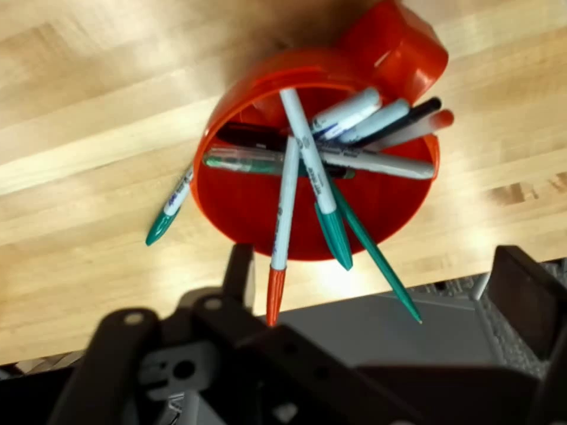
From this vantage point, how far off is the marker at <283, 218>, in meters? 0.26 meters
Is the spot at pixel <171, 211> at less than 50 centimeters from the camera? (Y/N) Y
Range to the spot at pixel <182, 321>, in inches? 4 inches
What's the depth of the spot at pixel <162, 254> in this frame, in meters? 0.43 meters
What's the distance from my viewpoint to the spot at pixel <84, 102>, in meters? 0.30 meters
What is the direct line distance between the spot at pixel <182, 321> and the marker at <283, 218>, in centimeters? 15 centimeters
